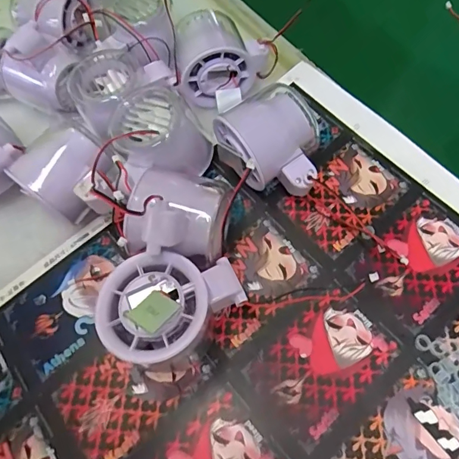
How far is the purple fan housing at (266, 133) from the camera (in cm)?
31.9
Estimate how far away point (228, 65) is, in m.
0.338
